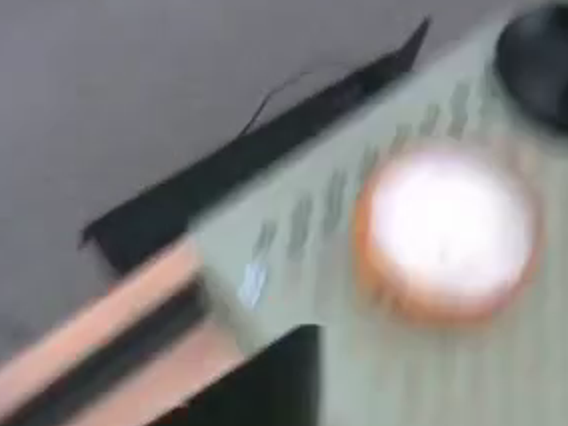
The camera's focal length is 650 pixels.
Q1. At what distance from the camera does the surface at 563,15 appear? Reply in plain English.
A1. As far as I can tell, the surface at 563,15 is 0.25m from the camera.

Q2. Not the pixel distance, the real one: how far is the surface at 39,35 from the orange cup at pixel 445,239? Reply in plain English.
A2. The distance of the surface at 39,35 from the orange cup at pixel 445,239 is about 1.43m.

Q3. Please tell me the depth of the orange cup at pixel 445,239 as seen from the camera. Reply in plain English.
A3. In camera coordinates, the orange cup at pixel 445,239 has a depth of 0.21m.

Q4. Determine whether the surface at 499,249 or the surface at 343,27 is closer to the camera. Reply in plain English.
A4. In the comparison between the surface at 499,249 and the surface at 343,27, the closer to the camera is the surface at 499,249.

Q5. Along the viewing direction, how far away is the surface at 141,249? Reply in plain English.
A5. The distance between the lens and the surface at 141,249 is 0.69m.

